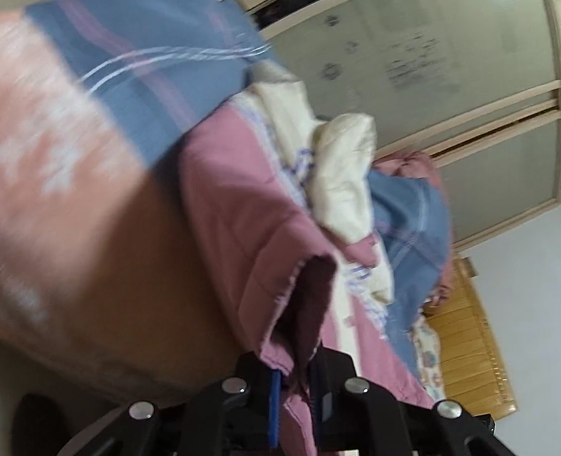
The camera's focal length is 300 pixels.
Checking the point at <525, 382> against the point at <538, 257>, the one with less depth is the point at <525, 382>.
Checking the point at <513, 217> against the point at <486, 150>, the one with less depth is the point at <486, 150>.
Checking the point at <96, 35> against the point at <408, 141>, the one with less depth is the point at <96, 35>.
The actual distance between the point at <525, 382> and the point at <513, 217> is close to 4 ft.
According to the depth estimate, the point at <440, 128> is 4 ft from the camera.
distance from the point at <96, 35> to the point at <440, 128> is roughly 5 ft
